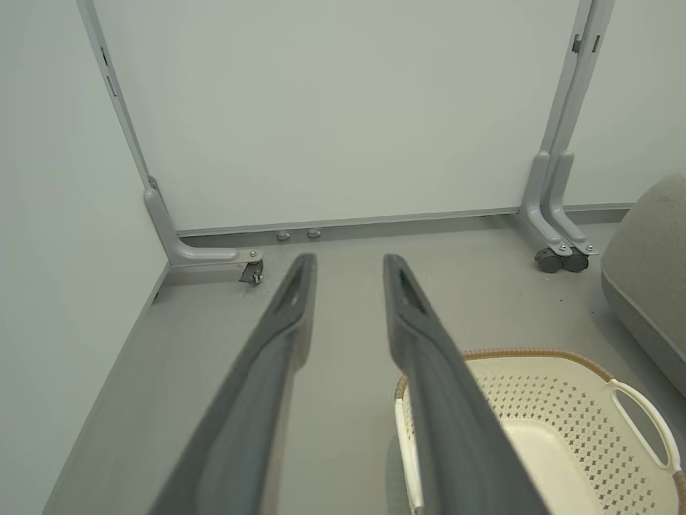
**Is the spot at pixel (x=577, y=468) less than 80 cm out from the lens? (Y/N)**
Y

**Kindly provide the distance between the spot at pixel (x=129, y=411) and the spot at pixel (x=624, y=41). (in centimeters) Roughly is fine.**
The straight-line distance between the spot at pixel (x=129, y=411) and the spot at pixel (x=624, y=41) is 123 cm.

**depth of the spot at pixel (x=129, y=411)
(in centimeters) Roughly is fine.**
The camera sees the spot at pixel (x=129, y=411) at a depth of 60 cm.

**In this picture, how far from the camera is the spot at pixel (x=102, y=155)? (in centimeters) Roughly is fine.**
In camera coordinates, the spot at pixel (x=102, y=155) has a depth of 56 cm.

**In terms of depth, which comes first from the camera: the spot at pixel (x=376, y=21) or the spot at pixel (x=574, y=403)?**
Looking at the spot at pixel (x=376, y=21) and the spot at pixel (x=574, y=403), what sits nearer the lens is the spot at pixel (x=574, y=403).

**How far does the camera sit from the spot at pixel (x=312, y=228)? (in centimeters) Roughly is fine.**
From the look of it, the spot at pixel (x=312, y=228) is 96 cm from the camera.

